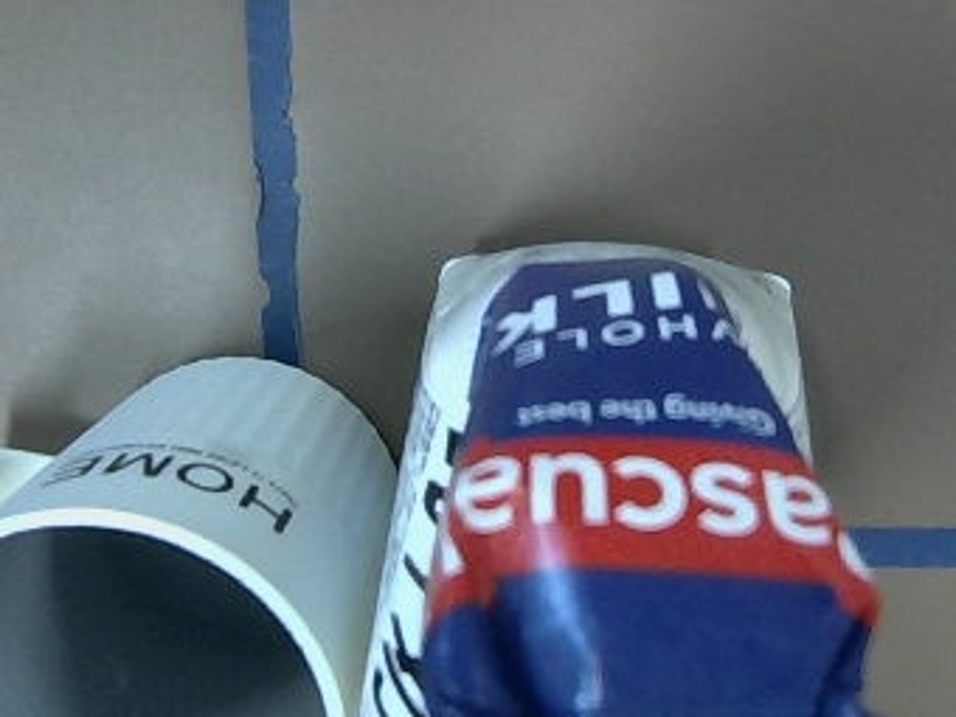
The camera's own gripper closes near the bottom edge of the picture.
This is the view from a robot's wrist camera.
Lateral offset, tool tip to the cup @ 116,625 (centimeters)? Centering the tool tip on the cup @ 116,625 calls for a sideways translation of 9.9 cm to the left.
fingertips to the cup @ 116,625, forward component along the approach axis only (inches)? The forward distance from the fingertips along the gripper's axis to the cup @ 116,625 is 5.1 in.
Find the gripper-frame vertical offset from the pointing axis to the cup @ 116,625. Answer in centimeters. For the arm to point straight at the cup @ 116,625, its up/down shift in the end effector's frame is 4.3 cm down.
